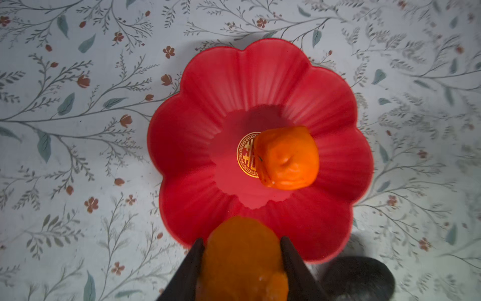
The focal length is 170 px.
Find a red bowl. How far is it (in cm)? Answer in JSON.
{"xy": [256, 89], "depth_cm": 23.3}
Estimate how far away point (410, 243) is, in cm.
24.7
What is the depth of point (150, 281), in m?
0.205
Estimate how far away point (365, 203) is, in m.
0.247
